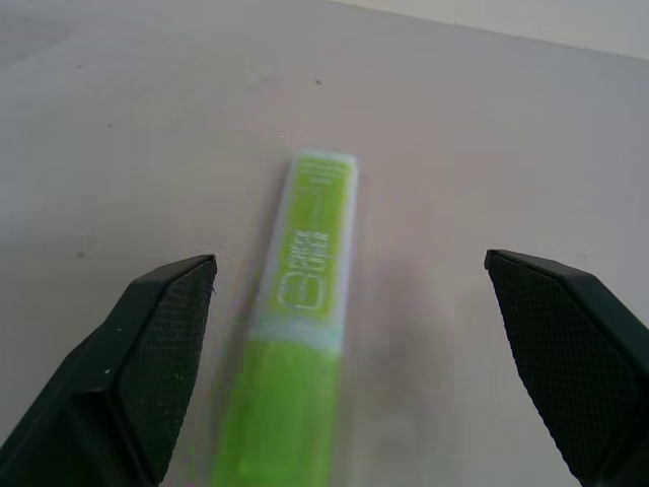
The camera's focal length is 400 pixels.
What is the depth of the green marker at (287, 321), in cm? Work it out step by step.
Physical size ≈ 2.7 cm
Edge pixels: (249, 317), (344, 327)
Size in the image = √((344 - 249)² + (327 - 317)²) = 96 px
Depth = focal length · physical size / size in the image = 400 · 2.7 / 96 = 11.2 cm
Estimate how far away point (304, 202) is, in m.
0.14
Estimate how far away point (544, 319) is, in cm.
7.7
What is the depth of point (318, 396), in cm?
10.1
